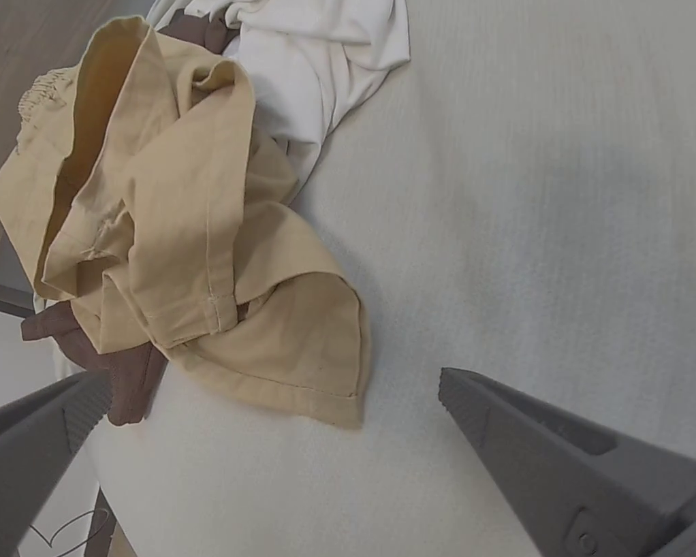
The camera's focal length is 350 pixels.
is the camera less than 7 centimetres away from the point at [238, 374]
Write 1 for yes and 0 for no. 0
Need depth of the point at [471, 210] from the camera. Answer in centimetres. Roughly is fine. 13 centimetres
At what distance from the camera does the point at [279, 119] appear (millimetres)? 172 millimetres
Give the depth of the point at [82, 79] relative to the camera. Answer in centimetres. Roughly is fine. 14 centimetres
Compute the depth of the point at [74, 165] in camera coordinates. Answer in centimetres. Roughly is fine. 16 centimetres
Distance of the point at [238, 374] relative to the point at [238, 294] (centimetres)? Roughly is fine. 4 centimetres
